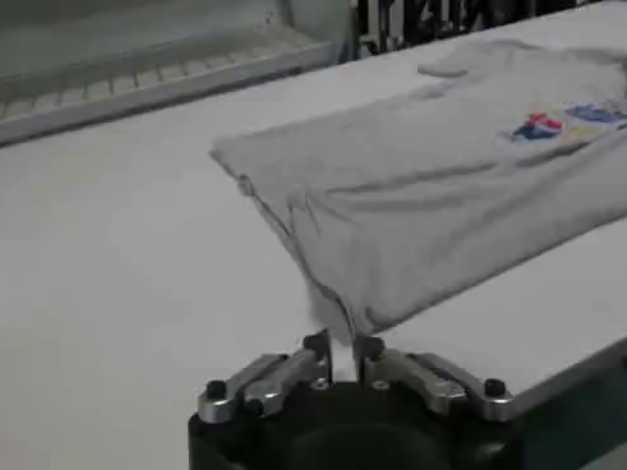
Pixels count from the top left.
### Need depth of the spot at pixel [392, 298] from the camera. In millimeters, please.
Somewhere near 275 millimeters.

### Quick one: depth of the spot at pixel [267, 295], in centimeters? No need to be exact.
30 centimeters from the camera.

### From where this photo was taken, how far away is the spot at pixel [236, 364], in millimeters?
I'd estimate 256 millimeters.

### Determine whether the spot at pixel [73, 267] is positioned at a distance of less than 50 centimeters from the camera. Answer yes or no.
Yes

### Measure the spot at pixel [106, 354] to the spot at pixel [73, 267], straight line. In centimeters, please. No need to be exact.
roughly 12 centimeters

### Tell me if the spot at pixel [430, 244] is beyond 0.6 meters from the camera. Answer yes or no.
No

